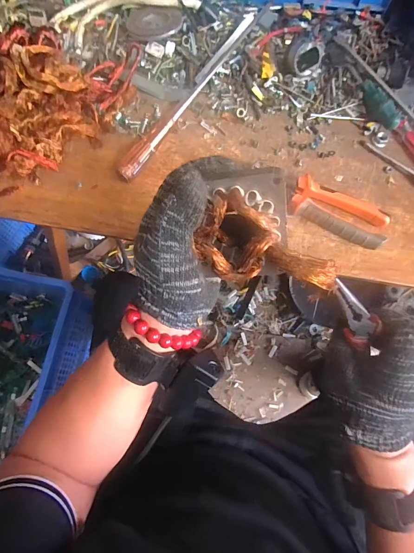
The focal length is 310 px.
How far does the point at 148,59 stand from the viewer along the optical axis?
494 mm

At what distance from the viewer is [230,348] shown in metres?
1.04

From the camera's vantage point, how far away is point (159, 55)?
495 mm

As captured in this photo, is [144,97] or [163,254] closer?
[163,254]

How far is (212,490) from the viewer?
305 millimetres

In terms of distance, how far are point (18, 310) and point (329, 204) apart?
0.84m

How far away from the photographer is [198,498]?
0.953ft

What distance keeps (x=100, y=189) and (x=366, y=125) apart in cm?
40.1

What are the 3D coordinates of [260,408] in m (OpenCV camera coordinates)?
(0.168, 0.416, 0.980)

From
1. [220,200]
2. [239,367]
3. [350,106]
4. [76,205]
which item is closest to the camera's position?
[220,200]

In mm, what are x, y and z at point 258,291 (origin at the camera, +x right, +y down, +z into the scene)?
(188, 55, 1127)

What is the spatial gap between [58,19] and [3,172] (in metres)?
0.29

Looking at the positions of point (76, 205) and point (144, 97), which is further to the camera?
point (144, 97)

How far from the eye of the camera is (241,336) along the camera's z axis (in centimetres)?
105.4

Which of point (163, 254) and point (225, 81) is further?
point (225, 81)

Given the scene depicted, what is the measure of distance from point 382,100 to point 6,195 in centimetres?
55.0

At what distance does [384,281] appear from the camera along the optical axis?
40.0 cm

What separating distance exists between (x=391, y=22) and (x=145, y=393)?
67.2cm

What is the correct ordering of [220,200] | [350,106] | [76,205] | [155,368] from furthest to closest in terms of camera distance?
[350,106] > [76,205] > [155,368] > [220,200]

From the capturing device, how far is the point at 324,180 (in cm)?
44.2

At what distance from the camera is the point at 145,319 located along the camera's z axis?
0.853 feet

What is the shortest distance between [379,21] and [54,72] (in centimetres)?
53.5

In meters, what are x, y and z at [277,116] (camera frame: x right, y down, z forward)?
(0.107, -0.244, 0.474)
